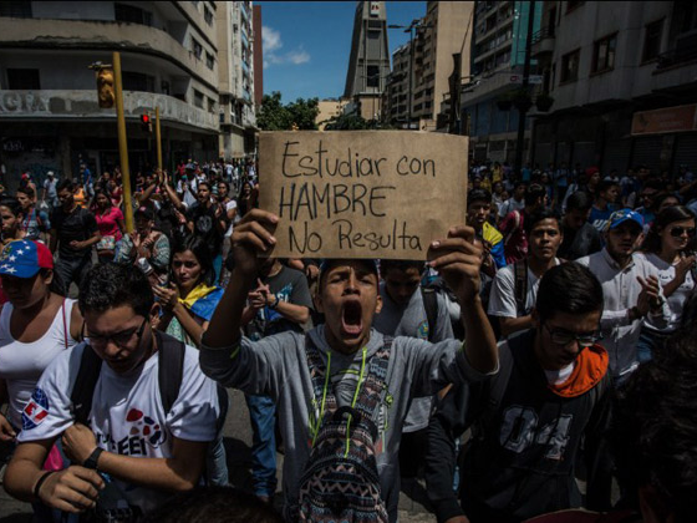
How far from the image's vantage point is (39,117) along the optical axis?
23.2 meters

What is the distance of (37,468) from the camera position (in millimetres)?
1743

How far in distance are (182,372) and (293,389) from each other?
0.55m

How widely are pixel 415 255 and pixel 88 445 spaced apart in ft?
4.75

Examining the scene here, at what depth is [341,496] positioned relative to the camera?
1236 millimetres

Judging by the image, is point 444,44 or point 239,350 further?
point 444,44

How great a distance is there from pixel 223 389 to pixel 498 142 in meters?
43.7

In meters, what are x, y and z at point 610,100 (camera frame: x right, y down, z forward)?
(11.75, -7.24, 21.28)

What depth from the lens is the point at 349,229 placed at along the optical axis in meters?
1.56

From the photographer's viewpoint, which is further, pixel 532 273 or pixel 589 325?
pixel 532 273

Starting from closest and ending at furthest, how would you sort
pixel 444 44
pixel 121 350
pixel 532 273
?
pixel 121 350 < pixel 532 273 < pixel 444 44

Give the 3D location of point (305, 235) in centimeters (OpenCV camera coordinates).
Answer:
(-15, -9, 155)

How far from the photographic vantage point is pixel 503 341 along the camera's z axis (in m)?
2.07

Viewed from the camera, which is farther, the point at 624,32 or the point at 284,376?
the point at 624,32

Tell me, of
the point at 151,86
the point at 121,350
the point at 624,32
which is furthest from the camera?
the point at 151,86

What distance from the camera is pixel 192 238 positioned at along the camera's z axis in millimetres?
3422

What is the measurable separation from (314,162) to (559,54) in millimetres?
31672

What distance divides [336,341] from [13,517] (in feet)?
9.71

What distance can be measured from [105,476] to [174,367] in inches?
19.2

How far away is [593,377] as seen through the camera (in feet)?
6.34

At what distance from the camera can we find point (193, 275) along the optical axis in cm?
328

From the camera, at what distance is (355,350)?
1.70 meters

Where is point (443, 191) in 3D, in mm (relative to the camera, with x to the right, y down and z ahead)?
(312, -232, 1539)
